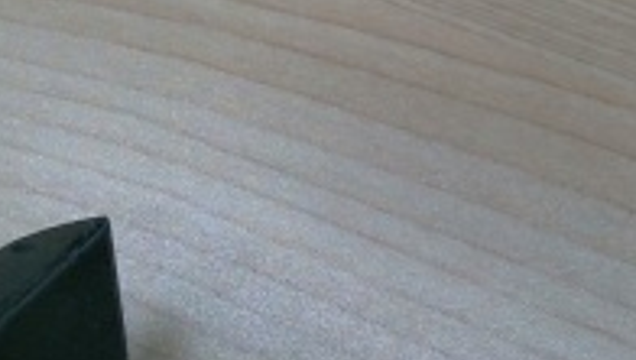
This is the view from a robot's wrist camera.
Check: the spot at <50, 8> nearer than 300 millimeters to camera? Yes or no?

yes

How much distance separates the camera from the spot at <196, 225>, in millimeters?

114 millimeters or so.

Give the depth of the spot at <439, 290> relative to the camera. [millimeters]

The depth is 105 millimeters.

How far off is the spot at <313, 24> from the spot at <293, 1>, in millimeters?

~7 millimeters

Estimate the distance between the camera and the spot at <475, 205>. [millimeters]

110 millimeters.

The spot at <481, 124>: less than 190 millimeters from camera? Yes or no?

yes

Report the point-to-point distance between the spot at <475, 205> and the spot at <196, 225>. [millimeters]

Just about 44 millimeters.

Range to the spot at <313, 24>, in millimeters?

The spot at <313, 24> sits about 129 millimeters away.

